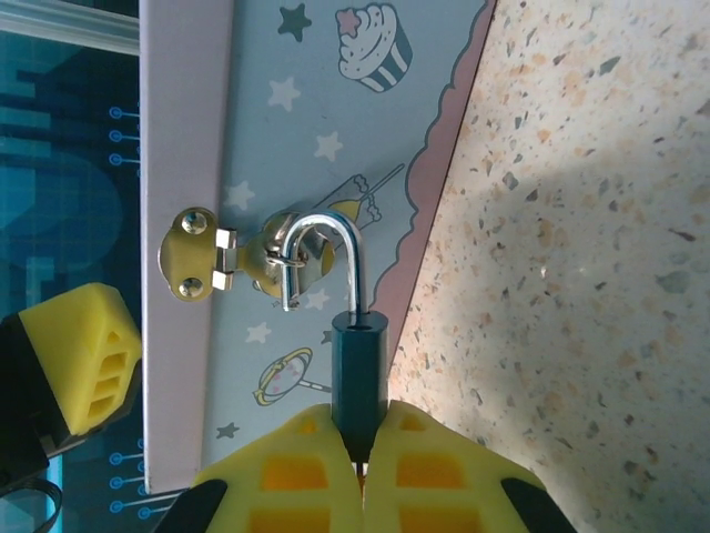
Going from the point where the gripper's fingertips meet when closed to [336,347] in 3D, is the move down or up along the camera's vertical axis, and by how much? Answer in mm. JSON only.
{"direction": "up", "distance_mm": 21}

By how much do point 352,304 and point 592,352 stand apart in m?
0.045

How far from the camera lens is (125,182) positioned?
0.681 metres

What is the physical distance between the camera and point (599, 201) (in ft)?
0.253

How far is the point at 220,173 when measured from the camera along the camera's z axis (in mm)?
96

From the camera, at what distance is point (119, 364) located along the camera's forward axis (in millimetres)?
170

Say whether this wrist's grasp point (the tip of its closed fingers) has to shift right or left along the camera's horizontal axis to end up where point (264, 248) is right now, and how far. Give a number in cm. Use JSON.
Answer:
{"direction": "left", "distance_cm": 2.3}

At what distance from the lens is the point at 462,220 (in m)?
0.112

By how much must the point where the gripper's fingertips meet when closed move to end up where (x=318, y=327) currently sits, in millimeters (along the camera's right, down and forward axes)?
(-12, -19, 31)

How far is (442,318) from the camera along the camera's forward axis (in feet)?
0.392

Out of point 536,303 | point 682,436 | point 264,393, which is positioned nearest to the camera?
point 682,436

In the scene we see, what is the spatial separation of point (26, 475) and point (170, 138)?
16.1 centimetres

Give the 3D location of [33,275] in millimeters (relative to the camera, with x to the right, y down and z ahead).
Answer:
(-472, 7, 628)

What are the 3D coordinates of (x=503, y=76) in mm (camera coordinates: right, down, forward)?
(34, -45, 99)

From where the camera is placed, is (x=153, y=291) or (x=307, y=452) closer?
(x=307, y=452)

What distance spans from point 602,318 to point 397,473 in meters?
0.045

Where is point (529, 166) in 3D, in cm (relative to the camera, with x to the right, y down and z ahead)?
(3.7, -2.2, 9.2)

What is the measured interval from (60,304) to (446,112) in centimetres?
15.5

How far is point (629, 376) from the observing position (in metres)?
0.072

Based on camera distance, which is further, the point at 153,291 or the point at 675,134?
the point at 153,291

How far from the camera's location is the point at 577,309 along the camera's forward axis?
8.1 centimetres

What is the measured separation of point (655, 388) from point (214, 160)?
0.093m

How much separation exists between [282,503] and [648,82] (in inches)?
3.36

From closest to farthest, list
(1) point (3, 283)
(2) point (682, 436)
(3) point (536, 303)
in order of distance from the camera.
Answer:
(2) point (682, 436)
(3) point (536, 303)
(1) point (3, 283)

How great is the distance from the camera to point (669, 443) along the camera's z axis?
66 mm

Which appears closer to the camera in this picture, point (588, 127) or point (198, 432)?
point (588, 127)

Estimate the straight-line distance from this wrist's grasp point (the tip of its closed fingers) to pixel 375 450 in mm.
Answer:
21
